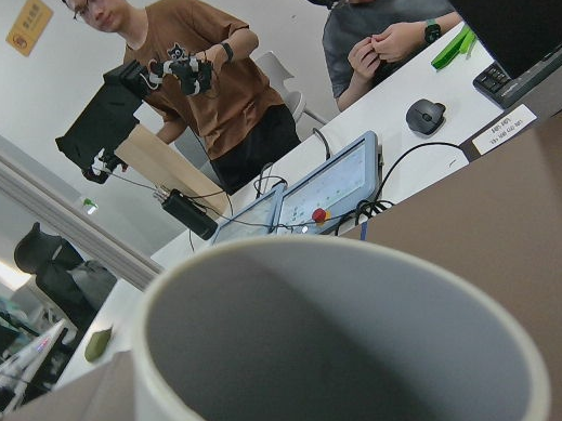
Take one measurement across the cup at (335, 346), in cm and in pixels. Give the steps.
Real size ~ 8.0 cm
Opposite edges: (136, 346), (534, 346)
Apparent size = 534 - 136 = 398 px
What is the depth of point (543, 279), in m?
0.434
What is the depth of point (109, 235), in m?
0.871
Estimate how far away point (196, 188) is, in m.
1.642
